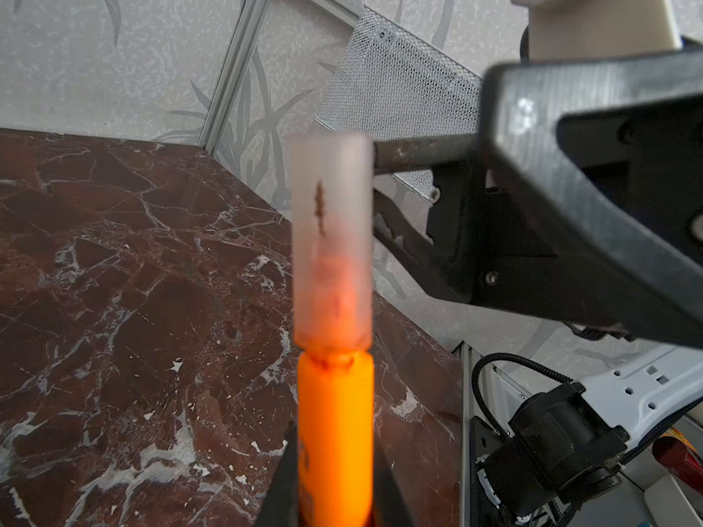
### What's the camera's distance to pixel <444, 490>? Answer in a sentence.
The depth at pixel <444, 490> is 358 millimetres.

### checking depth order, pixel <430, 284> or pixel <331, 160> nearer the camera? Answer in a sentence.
Checking pixel <430, 284> against pixel <331, 160>, the one with less depth is pixel <331, 160>.

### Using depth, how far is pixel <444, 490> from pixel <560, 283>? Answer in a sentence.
The distance separating pixel <444, 490> and pixel <560, 283> is roughly 337 millimetres.

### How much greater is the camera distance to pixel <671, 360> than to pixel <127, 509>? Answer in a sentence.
With pixel <127, 509> set to zero depth, pixel <671, 360> sits at 263 millimetres.

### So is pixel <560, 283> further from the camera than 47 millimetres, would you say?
yes

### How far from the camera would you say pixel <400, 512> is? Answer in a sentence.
In this image, the depth of pixel <400, 512> is roughly 60 millimetres.

